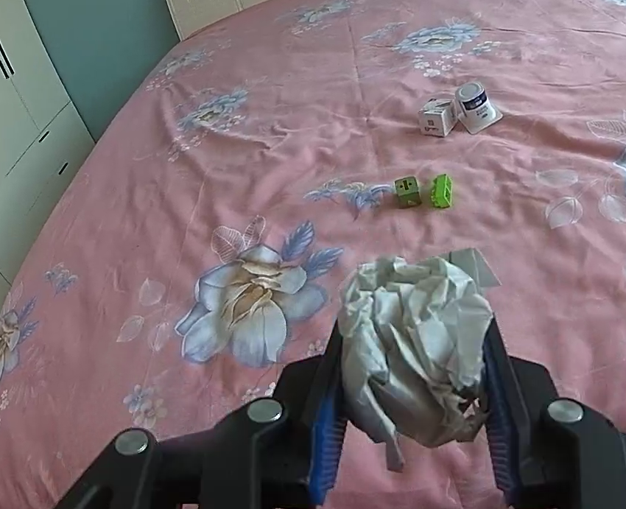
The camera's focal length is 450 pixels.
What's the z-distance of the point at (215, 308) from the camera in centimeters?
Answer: 59.9 centimeters
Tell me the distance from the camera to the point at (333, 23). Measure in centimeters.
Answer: 138.9 centimeters
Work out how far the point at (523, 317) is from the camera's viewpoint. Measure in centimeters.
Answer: 41.7 centimeters
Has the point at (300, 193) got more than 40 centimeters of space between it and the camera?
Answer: Yes
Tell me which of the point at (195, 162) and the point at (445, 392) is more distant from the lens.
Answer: The point at (195, 162)
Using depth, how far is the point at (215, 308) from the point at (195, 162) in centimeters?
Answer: 44.8 centimeters
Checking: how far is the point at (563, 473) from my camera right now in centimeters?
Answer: 6.3 centimeters
